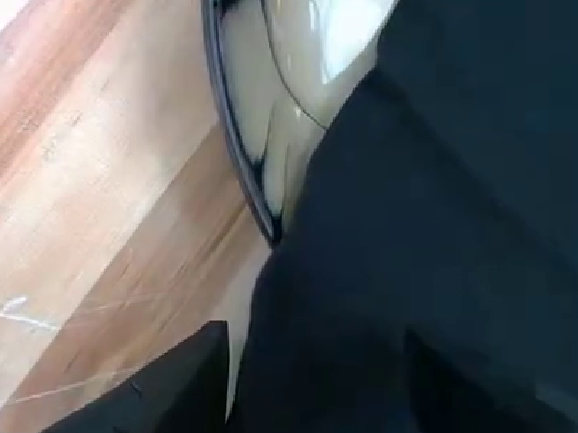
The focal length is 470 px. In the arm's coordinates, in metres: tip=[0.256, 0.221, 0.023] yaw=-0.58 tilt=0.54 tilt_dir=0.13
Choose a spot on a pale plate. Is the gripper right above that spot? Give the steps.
Pale plate: at (278, 81)
Spot straight below the gripper: (292, 332)
Offset right in the image ≈ -0.009 m
Offset up in the image ≈ 0.060 m
Image right, in the arm's axes = (cos(yaw), sin(yaw)) = (cos(-0.58), sin(-0.58)) = (0.836, -0.548)
Image up, in the arm's axes = (-sin(yaw), cos(yaw)) = (0.548, 0.836)
Move = offset right × image right + offset up × image up = -0.009 × (0.836, -0.548) + 0.060 × (0.548, 0.836) = (0.025, 0.055) m
New position = tip + move = (0.256, 0.221) + (0.025, 0.055) = (0.281, 0.276) m
Length of the move = √(0.025² + 0.055²) = 0.060 m
Lined up (within 0.02 m)? 0.060 ≥ 0.02, so no
